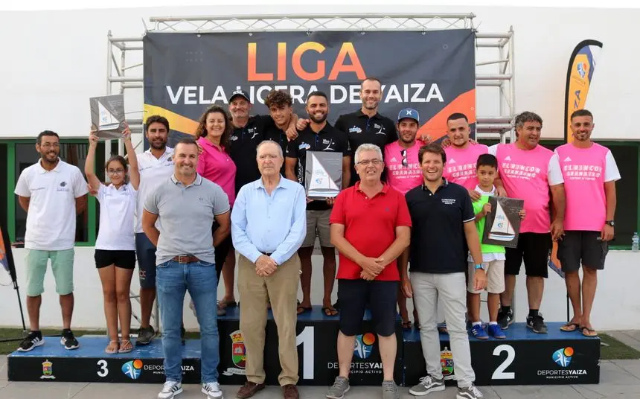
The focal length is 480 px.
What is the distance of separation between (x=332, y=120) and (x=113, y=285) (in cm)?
282

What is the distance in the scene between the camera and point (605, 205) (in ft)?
13.6

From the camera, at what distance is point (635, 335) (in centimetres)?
589

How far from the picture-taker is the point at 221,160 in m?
4.09

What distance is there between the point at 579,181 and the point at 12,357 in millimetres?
5126

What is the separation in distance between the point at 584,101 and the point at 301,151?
375cm

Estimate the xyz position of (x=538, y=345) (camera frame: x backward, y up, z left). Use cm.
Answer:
(-393, -121, -180)

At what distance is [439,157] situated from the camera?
11.8ft

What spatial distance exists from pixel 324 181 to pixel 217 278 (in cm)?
120

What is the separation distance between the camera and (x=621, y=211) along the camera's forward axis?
641 cm

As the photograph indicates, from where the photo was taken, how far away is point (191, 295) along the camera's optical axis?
11.9ft

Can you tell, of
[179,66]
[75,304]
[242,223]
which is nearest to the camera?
[242,223]

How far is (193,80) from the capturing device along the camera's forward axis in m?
5.29

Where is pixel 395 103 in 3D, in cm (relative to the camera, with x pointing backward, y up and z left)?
(-527, 106, -84)

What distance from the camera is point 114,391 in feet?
12.7

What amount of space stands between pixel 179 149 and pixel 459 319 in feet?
8.07

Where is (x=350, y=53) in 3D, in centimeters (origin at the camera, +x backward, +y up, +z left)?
(-527, 161, -33)

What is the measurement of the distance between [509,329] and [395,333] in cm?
116

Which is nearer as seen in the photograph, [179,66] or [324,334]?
[324,334]

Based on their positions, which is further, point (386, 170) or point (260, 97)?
point (260, 97)

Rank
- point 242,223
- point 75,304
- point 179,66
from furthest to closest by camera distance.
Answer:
point 75,304, point 179,66, point 242,223

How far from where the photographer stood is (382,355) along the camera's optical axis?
11.8 feet

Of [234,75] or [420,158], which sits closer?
[420,158]
